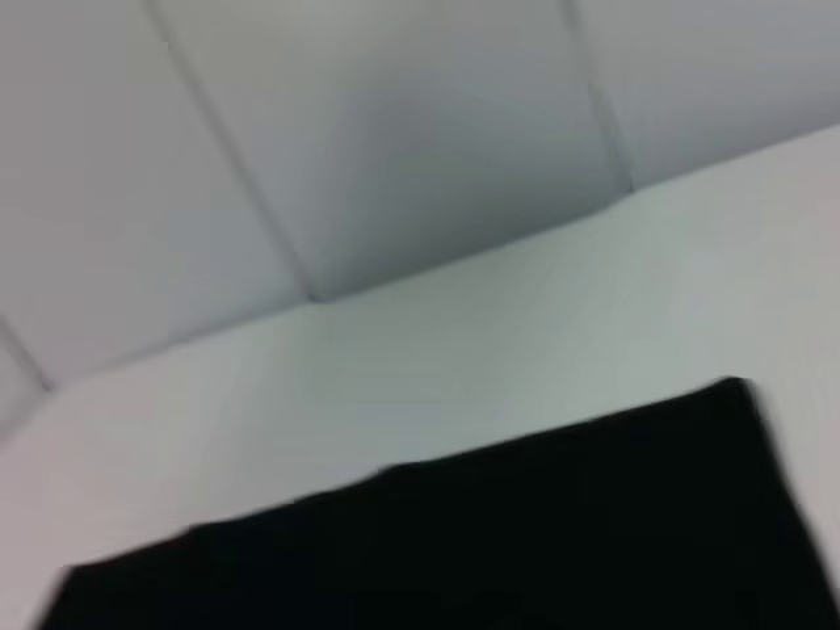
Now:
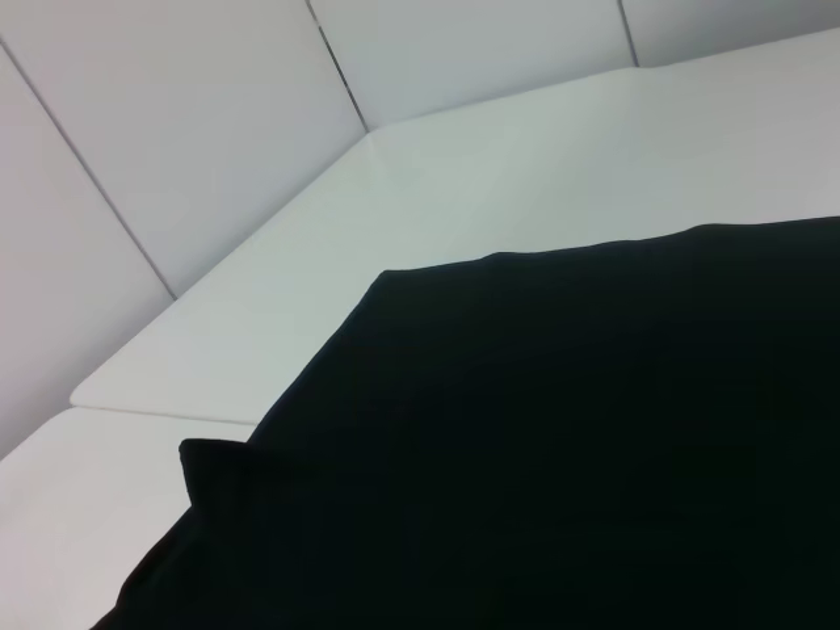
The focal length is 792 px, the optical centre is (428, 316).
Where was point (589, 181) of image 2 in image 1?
[284, 426]
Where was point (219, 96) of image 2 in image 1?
out of view
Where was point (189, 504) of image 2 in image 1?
out of view
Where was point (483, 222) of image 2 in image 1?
[177, 487]
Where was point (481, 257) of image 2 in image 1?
[175, 534]
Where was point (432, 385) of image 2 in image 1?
out of view
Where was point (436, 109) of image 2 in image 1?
[124, 360]
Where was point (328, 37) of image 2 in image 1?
out of view
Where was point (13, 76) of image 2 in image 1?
out of view
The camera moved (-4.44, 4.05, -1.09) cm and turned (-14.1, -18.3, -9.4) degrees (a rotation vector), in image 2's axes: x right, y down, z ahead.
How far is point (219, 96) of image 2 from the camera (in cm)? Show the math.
Same point in image 1: out of view, so can't triangulate
Depth ≈ 96.7 cm
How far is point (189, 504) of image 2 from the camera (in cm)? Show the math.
Same point in image 1: out of view, so can't triangulate
Depth ≈ 55.3 cm
